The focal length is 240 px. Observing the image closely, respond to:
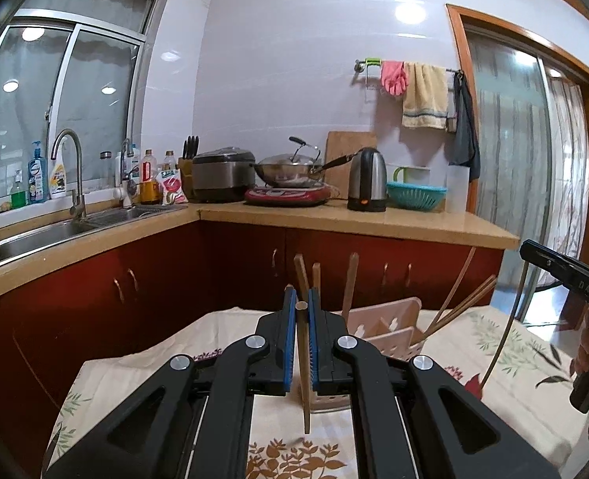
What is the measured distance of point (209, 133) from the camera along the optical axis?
141.8 centimetres

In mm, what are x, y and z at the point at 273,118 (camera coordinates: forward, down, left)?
(1256, -686, 124)

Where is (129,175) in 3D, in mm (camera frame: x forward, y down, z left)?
(936, -301, 794)

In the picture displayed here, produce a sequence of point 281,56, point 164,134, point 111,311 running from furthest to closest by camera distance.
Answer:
1. point 164,134
2. point 281,56
3. point 111,311

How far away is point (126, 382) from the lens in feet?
0.943

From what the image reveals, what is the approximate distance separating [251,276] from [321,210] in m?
0.343

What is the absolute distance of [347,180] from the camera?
44.37 inches

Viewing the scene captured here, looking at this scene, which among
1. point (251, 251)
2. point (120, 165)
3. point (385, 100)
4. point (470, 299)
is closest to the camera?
point (470, 299)

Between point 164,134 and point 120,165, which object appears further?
point 164,134

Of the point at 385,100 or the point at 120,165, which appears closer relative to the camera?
the point at 120,165

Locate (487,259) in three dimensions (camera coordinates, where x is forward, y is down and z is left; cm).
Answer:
(57.7, 6.5, -59.9)

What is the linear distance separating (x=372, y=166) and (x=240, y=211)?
483 millimetres

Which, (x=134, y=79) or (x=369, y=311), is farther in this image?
(x=134, y=79)

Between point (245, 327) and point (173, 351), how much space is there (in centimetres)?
17.8

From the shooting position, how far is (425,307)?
68.5 centimetres

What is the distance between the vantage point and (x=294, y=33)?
3.511 ft

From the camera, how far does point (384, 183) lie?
0.815m

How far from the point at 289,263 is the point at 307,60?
3.720 feet

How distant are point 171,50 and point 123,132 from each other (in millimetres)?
623

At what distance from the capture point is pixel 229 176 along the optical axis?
0.973 meters

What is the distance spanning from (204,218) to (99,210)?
23.62 inches

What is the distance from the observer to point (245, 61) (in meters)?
1.214

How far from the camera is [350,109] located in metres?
1.109
